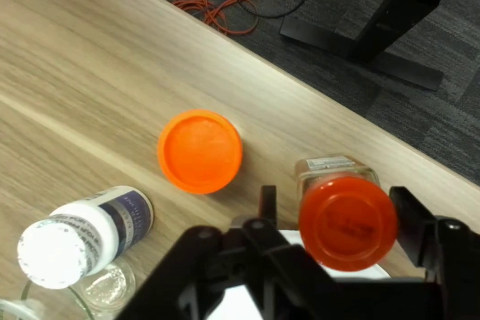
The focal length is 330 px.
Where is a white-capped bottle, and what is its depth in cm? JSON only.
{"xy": [71, 243], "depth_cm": 18.1}
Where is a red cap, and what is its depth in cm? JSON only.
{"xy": [347, 222], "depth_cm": 14.2}
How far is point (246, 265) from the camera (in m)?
0.12
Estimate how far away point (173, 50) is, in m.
0.25
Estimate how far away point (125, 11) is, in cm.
24.8
